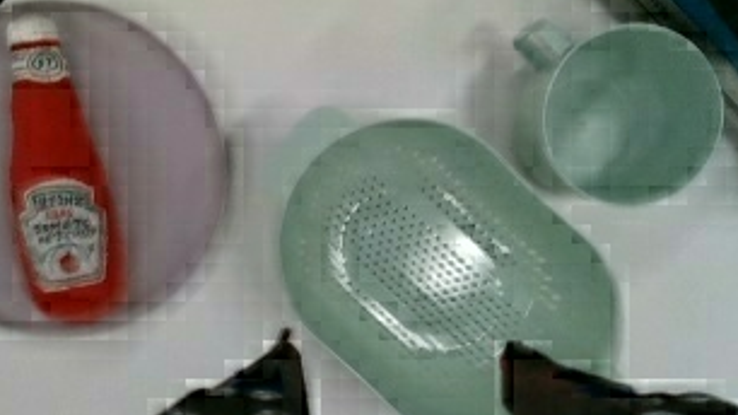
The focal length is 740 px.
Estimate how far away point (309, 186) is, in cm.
53.5
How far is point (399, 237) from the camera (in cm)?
54.6
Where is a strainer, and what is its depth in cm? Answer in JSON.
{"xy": [447, 273], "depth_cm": 54.5}
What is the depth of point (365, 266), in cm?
54.6
